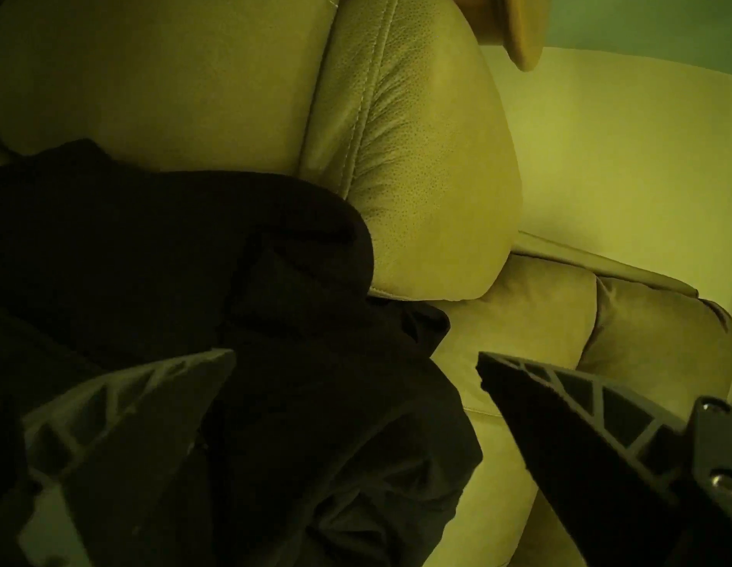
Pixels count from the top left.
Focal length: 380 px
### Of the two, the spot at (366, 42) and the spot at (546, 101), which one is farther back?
The spot at (546, 101) is further away.

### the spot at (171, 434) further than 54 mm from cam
yes

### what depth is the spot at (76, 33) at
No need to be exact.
Close to 137 mm.

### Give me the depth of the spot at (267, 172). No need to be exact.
177 mm or so.

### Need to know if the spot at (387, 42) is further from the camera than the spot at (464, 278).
no

